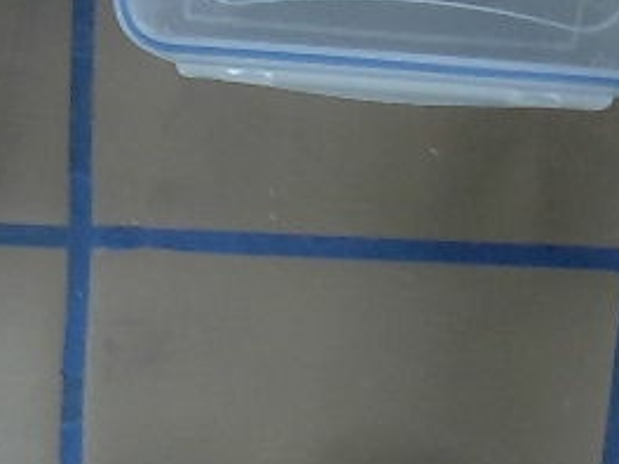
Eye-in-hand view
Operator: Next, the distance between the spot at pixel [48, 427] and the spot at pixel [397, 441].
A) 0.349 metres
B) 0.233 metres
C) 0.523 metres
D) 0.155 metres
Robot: D
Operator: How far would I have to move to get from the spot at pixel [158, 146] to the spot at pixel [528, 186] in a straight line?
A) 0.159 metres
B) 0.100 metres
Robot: A
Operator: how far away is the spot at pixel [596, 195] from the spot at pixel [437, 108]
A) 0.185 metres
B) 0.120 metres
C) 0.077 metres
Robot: C
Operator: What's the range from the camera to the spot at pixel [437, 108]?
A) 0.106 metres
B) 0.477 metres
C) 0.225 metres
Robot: B
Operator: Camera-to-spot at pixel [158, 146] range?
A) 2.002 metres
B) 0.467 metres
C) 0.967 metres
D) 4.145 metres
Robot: B
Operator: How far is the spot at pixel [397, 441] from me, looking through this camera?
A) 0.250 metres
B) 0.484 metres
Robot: B
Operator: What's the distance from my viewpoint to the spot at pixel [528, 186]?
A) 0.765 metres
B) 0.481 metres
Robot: B
